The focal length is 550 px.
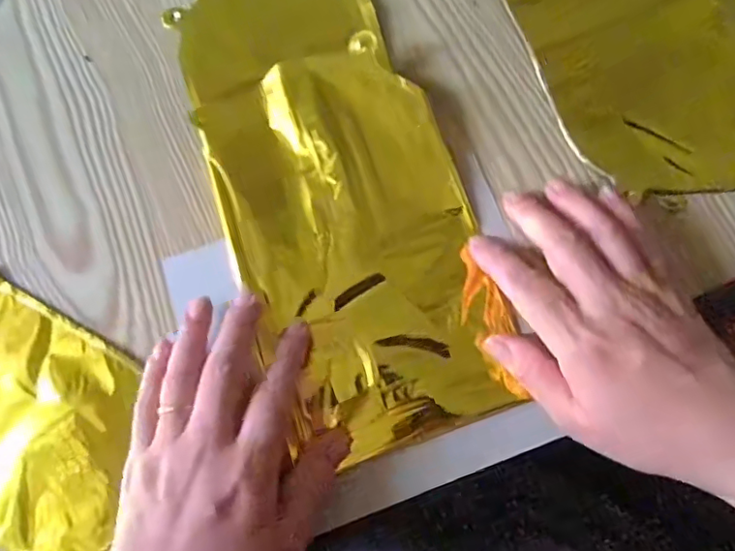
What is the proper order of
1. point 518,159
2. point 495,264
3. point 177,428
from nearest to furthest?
point 177,428 → point 495,264 → point 518,159

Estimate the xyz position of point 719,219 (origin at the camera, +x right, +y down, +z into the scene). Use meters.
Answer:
(0.201, -0.033, 0.318)

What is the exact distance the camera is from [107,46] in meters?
0.335

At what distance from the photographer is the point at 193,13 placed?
34.1 cm

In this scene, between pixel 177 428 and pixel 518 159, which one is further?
pixel 518 159

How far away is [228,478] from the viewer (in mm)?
241

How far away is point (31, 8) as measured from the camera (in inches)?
13.35

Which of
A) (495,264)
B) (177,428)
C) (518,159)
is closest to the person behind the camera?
(177,428)

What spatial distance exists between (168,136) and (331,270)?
0.131m

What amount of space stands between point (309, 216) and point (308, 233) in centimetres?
1.0

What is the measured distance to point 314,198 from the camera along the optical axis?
31.3cm

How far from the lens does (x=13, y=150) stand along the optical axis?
0.320 metres

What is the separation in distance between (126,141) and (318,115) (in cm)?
11.9

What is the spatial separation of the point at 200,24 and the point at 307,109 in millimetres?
97

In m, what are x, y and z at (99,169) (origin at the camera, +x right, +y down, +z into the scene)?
(-0.162, -0.064, 0.320)

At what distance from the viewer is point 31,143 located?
320 millimetres

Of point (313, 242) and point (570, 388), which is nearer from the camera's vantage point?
point (570, 388)

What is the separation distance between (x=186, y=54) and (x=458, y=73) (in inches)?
6.74

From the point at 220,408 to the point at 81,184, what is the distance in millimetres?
167

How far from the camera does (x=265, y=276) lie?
304 millimetres

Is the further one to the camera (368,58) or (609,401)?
(368,58)

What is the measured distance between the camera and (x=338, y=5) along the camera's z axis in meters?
0.339

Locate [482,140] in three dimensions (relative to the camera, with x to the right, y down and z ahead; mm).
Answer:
(69, -81, 327)
